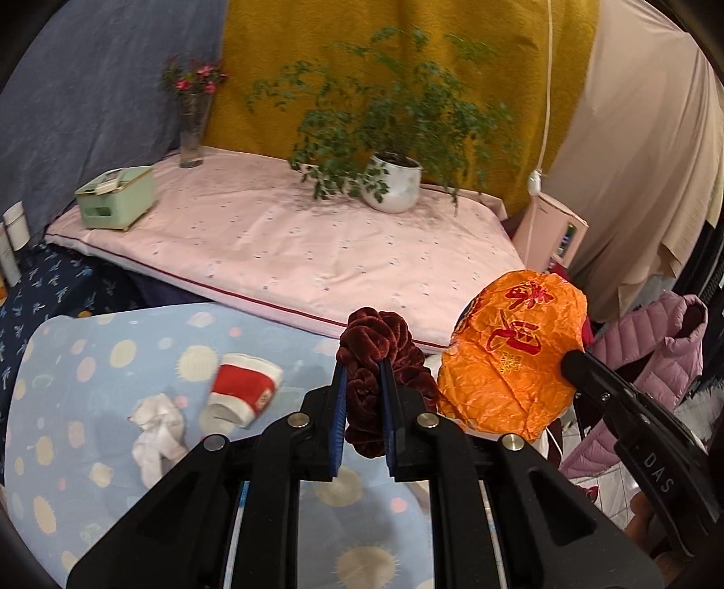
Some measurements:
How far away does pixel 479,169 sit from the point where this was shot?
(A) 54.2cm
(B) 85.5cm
(A)
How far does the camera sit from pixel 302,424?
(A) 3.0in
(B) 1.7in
(A)
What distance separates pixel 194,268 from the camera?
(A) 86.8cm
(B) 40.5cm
(B)
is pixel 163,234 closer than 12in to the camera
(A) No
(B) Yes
(A)
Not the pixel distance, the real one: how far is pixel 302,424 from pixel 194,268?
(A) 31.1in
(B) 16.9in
(B)
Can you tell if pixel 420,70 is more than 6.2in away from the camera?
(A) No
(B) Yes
(B)
